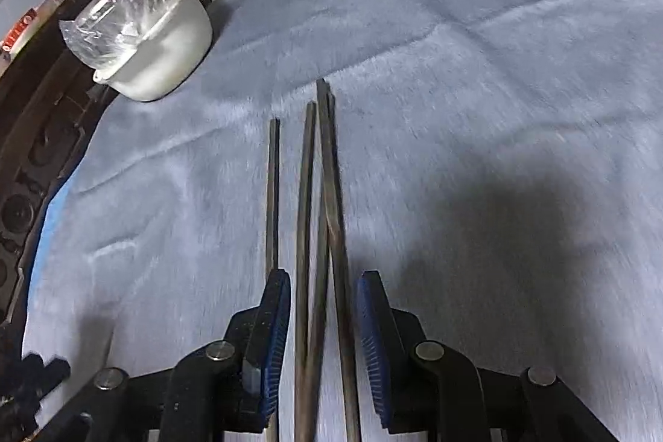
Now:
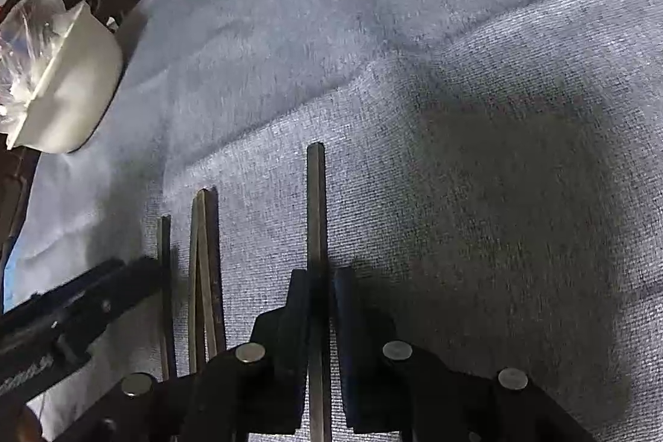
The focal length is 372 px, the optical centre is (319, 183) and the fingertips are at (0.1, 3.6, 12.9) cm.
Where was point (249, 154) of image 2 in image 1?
[353, 75]
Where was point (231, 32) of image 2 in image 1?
[328, 14]
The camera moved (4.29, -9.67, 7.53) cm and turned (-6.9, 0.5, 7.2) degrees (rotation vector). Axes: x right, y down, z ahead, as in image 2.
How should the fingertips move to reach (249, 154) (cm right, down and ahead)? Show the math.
In image 1: (353, 75)
Lens distortion: small
Without the rotation = (353, 75) rotated by (6.9, -0.5, -7.2) degrees = (334, 21)
Disparity in y = 21 - 154 = -133 px
Pixels from centre = 21 - 183 = -162 px
Depth = (focal length × move down - pixels from centre × move ahead) / disparity = (372 × (-9.67) - (-162) × 7.53) / (-133) = (-3597.24 - (-1219.86)) / (-133) = -2377.38 / (-133) = 17.9 cm
Right of the camera = (x - centre x) × depth / focal length = (249 - 319) × 17.9 / 372 = -3.4 cm
Down from the camera = (y - centre y) × depth / focal length = (154 - 183) × 17.9 / 372 = -1.4 cm
Offset = (right, down, depth) - fingertips = (-3.4, -1.4, 17.9) - (0.1, 3.6, 12.9) = (-3.5, -5.0, 5.0) cm
Between the fingers? no
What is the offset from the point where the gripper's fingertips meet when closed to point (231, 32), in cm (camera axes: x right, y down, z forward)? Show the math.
In image 1: (328, 14)
Lens distortion: too large to triangulate
Estimated depth ≈ 23.2 cm
Right of the camera ≈ -5.9 cm
Down from the camera ≈ -10.2 cm
Offset = (right, down, depth) - fingertips = (-5.9, -10.2, 23.2) - (0.1, 3.6, 12.9) = (-6.0, -13.8, 10.3) cm
Between the fingers? no
